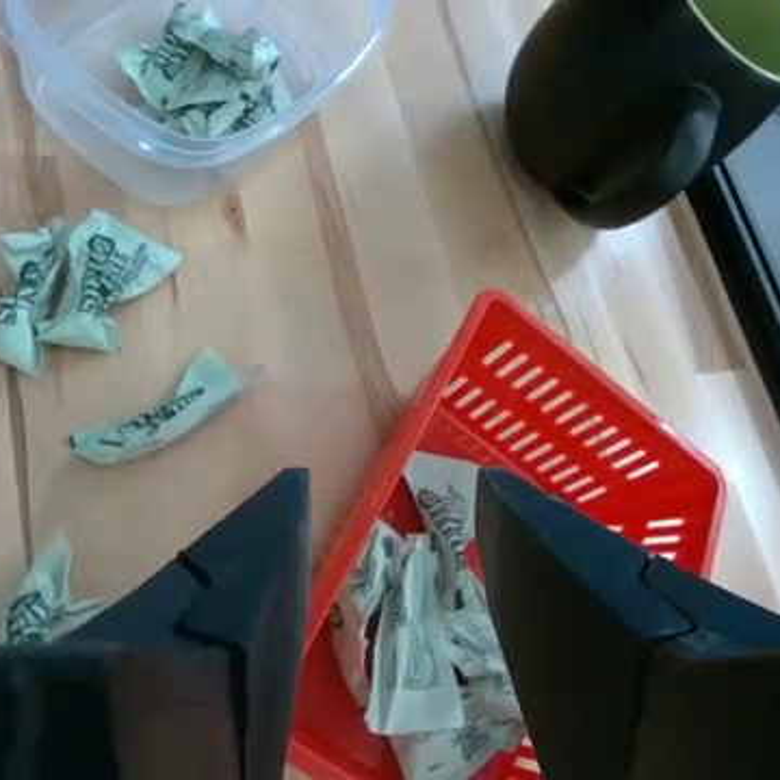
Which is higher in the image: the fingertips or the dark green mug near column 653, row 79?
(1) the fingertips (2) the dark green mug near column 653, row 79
2
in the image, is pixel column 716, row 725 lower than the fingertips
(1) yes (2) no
1
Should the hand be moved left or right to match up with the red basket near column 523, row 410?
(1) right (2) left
1
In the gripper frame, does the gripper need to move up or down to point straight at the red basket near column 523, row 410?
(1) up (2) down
2
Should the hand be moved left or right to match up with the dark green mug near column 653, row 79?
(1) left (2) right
2
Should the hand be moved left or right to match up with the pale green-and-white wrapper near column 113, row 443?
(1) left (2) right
1
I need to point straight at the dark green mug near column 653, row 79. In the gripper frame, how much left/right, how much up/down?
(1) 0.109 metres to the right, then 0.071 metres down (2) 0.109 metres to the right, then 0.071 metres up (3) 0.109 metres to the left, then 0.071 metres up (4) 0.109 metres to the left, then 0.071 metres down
2
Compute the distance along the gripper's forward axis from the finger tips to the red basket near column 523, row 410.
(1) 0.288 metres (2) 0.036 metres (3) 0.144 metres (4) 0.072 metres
3
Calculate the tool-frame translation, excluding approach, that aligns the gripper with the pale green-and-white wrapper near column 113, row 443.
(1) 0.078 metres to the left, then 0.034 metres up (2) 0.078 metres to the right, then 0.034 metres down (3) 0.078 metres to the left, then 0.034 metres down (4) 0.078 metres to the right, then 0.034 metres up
3
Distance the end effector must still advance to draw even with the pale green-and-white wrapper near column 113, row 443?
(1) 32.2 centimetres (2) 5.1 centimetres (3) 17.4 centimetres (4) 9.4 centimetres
4
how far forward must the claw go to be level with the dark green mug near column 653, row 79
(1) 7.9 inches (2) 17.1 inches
1
